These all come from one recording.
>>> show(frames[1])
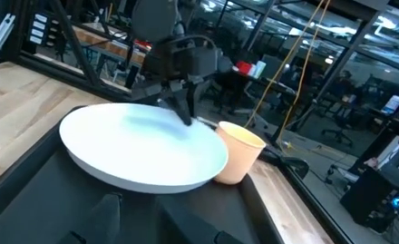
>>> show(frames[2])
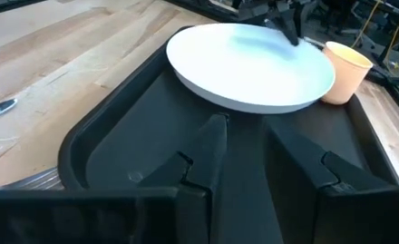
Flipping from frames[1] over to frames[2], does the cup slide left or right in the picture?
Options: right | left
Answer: right
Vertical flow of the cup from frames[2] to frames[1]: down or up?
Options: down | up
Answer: down
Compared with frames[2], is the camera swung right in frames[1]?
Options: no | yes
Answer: yes
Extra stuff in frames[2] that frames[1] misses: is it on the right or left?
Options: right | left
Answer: left
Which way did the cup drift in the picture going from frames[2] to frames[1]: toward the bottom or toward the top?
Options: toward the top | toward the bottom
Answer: toward the bottom
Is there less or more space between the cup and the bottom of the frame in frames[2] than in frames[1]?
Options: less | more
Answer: more
